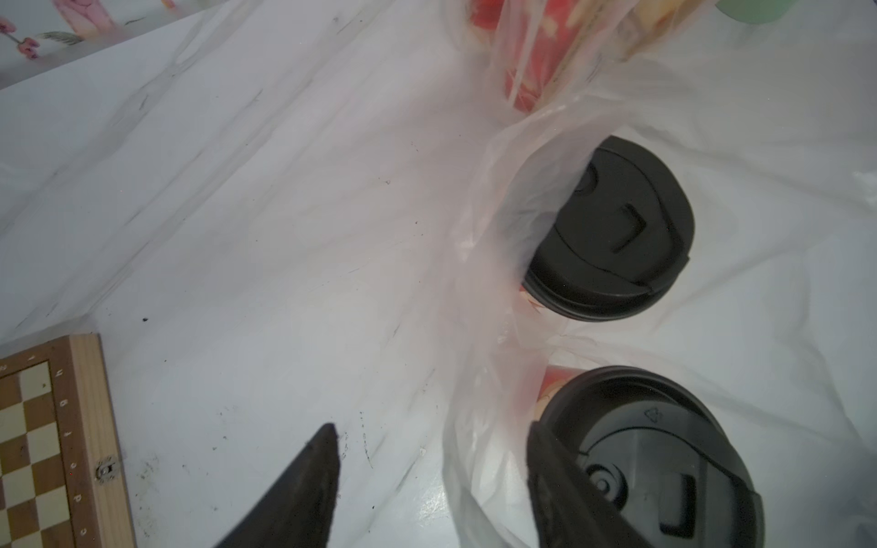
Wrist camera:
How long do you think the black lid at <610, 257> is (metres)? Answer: close to 0.079 metres
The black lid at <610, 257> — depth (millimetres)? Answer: It's roughly 135 millimetres from the lens.
